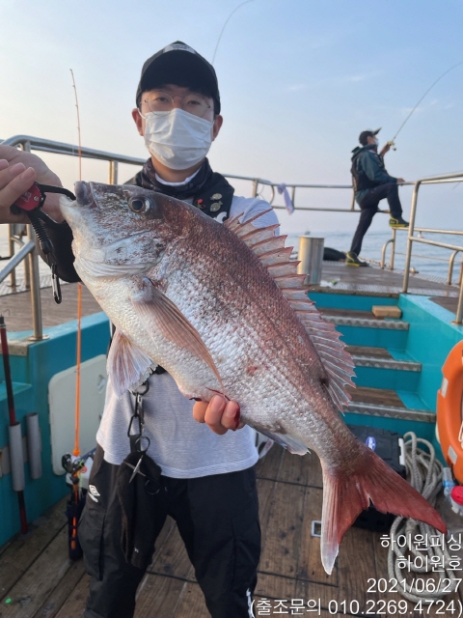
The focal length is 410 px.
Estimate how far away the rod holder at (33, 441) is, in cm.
239.3
